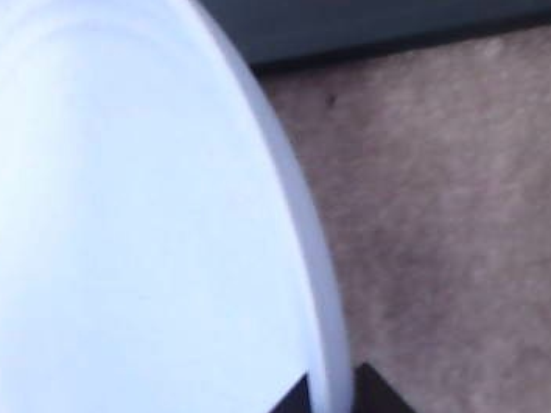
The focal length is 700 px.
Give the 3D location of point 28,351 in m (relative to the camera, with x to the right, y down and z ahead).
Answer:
(-0.070, 0.041, 0.207)

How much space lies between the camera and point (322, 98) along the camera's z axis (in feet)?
0.832

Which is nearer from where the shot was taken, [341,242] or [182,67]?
[182,67]

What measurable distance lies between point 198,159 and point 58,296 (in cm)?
7.5

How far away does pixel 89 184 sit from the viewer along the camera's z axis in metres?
0.179

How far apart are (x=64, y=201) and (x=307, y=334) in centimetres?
11.1

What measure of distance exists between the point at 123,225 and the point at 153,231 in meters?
0.013

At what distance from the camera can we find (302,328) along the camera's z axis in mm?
96

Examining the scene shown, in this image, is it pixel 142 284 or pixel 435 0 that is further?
pixel 435 0

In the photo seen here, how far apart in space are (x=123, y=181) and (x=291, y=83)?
0.369ft

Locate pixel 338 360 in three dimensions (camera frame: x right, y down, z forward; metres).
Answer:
(0.009, 0.022, 0.098)

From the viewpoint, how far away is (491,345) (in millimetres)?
201

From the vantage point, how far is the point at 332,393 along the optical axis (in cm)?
9.7

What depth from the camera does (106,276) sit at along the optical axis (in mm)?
177

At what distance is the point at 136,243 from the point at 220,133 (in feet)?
0.144

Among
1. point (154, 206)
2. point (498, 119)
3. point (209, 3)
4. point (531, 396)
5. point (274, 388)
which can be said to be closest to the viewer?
point (274, 388)

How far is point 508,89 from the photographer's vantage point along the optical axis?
214 mm

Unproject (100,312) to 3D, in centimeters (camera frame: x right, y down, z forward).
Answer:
(-4.4, 2.7, 18.1)

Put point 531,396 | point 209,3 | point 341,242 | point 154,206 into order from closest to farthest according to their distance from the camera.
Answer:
point 154,206 < point 531,396 < point 341,242 < point 209,3

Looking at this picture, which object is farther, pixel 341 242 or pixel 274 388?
pixel 341 242

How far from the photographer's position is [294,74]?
0.264 meters

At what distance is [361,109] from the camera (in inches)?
9.58
